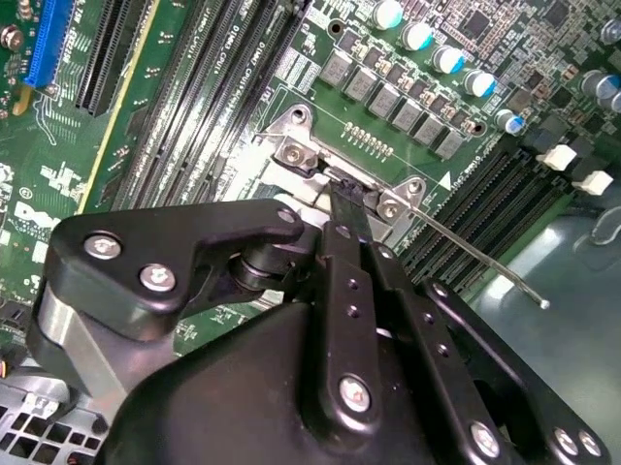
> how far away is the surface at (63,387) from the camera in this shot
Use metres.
0.241
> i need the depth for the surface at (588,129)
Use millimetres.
148
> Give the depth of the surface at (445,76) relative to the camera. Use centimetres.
13.8
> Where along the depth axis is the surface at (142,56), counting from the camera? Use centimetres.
10.7
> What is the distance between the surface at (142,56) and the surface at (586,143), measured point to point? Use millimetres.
160
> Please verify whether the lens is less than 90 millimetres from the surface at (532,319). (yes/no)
no
